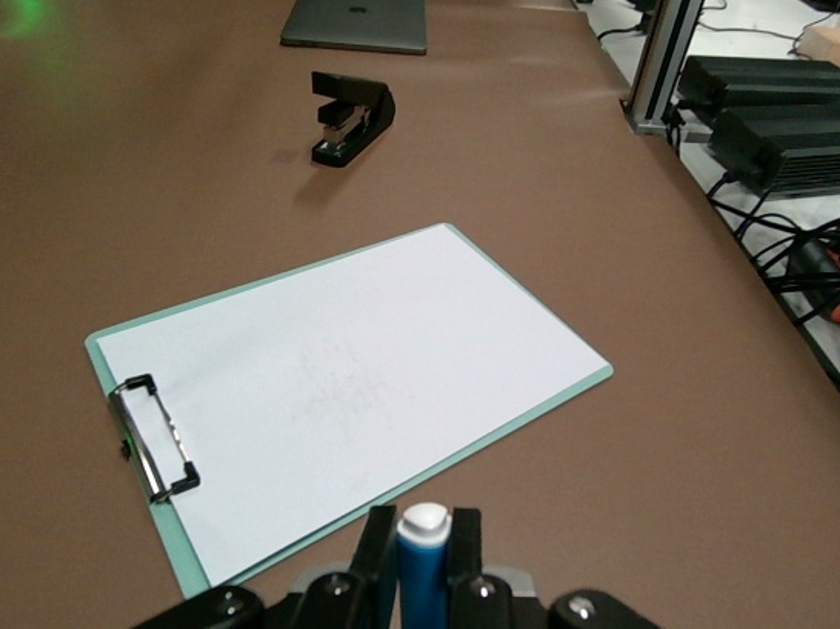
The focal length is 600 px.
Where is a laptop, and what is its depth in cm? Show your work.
Location: (334, 16)
Endpoints: (291, 12), (425, 22)
Span in pixels = √((425 - 291)² + (22 - 12)²) = 134 px
Physical span ≈ 21.1 cm
Depth = focal length × physical span / span in pixels = 600 × 21.1 / 134 = 94.5 cm
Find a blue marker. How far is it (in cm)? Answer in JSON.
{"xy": [423, 526], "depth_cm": 14.7}
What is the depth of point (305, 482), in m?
0.345
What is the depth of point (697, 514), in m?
0.362
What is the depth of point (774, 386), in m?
0.451
